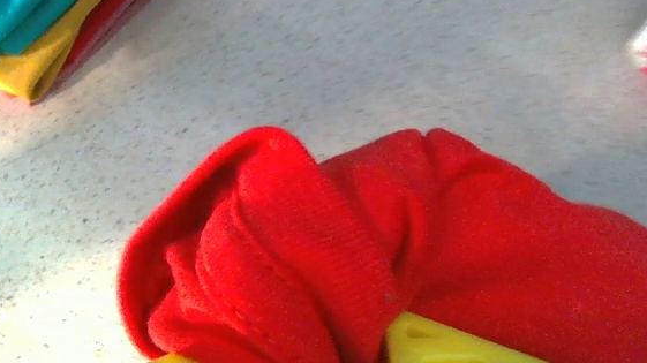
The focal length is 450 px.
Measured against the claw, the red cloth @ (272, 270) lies left.
